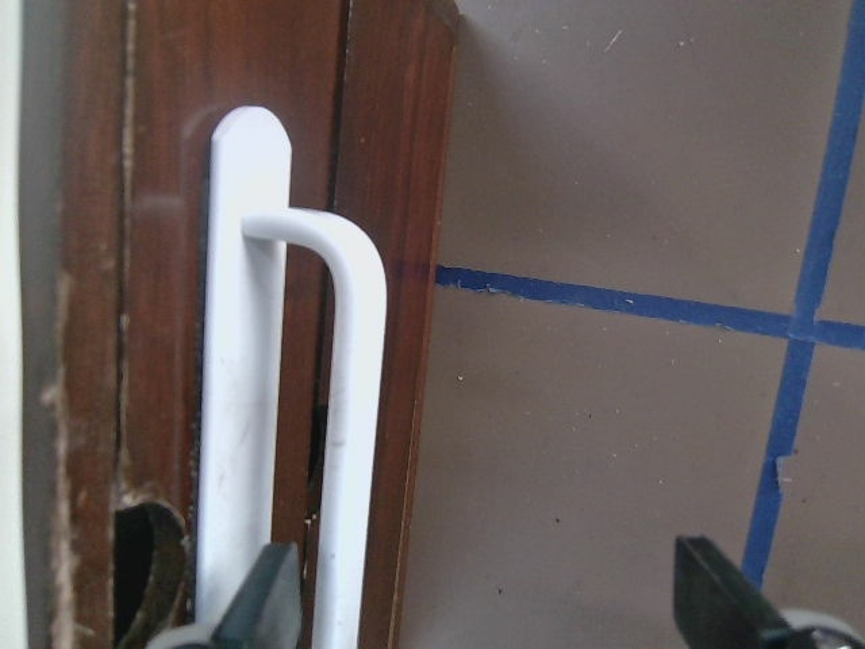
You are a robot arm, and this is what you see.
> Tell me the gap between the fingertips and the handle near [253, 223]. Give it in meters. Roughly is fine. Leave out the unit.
0.10
